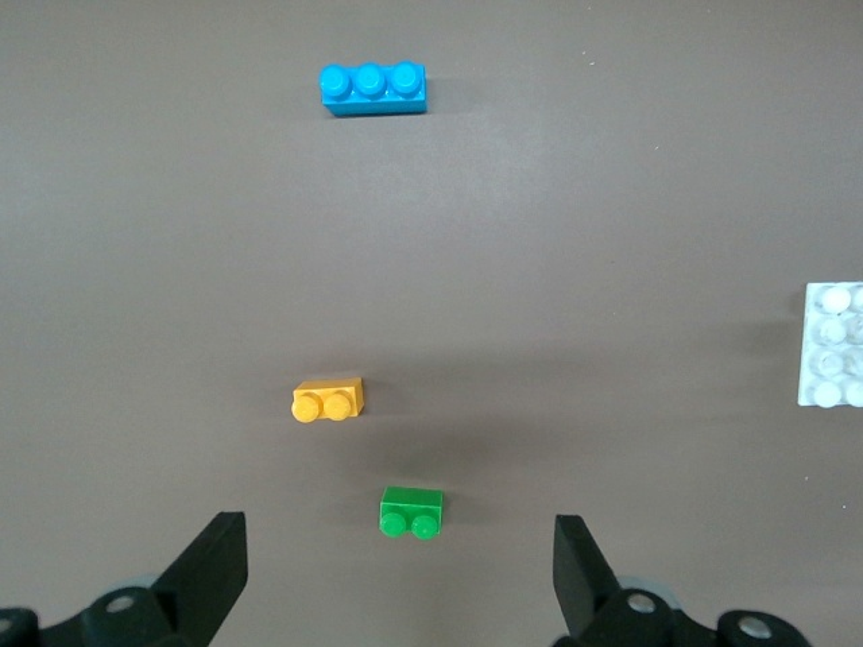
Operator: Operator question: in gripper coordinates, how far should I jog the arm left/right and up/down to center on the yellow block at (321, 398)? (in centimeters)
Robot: It's 10.4 cm left and 3.8 cm down in the gripper's frame.
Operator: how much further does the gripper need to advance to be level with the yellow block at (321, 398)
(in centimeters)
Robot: 35.5 cm ahead.
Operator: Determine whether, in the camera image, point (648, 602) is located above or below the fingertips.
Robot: Point (648, 602) appears below the fingertips in the camera image.
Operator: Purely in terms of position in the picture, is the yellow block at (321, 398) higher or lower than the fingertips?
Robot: In the picture, the yellow block at (321, 398) appears higher than the fingertips.
